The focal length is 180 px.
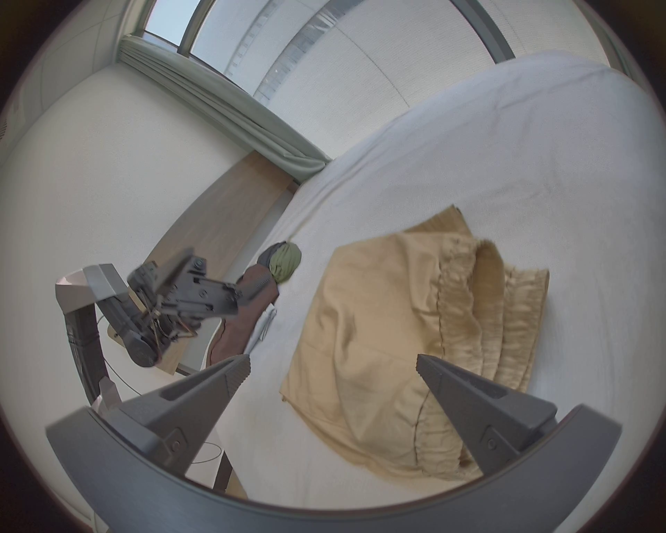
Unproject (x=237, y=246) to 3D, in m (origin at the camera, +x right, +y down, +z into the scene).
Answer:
(-0.543, -0.121, 0.967)

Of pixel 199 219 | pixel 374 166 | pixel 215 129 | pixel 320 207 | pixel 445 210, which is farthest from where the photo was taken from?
pixel 215 129

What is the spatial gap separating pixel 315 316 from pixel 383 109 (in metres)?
1.30

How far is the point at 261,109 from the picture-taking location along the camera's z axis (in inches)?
34.61

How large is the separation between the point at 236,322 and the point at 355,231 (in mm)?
389

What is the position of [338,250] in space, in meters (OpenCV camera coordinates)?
(0.011, -0.029, 0.296)

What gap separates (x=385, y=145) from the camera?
54.5cm

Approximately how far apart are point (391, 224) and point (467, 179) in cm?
13.5

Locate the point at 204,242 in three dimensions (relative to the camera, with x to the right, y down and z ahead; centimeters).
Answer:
(-68.7, -14.0, 84.7)

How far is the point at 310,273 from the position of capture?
38.9 cm

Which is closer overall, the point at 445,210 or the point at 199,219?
the point at 445,210

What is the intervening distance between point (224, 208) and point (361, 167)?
2.753 feet

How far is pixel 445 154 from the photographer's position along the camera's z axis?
0.896ft

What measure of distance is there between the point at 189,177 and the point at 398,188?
1216 mm

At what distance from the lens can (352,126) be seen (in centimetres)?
100.1

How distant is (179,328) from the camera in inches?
7.64

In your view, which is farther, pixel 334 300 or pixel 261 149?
pixel 261 149

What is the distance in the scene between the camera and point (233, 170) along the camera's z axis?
40.49 inches

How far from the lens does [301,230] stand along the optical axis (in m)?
0.62

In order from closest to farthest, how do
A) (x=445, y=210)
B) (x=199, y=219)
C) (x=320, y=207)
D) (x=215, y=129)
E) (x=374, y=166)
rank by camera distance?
(x=445, y=210)
(x=374, y=166)
(x=320, y=207)
(x=199, y=219)
(x=215, y=129)

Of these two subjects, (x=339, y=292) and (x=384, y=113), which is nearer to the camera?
(x=339, y=292)

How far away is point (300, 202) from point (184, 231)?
2.140 ft

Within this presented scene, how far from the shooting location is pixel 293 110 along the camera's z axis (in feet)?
3.08
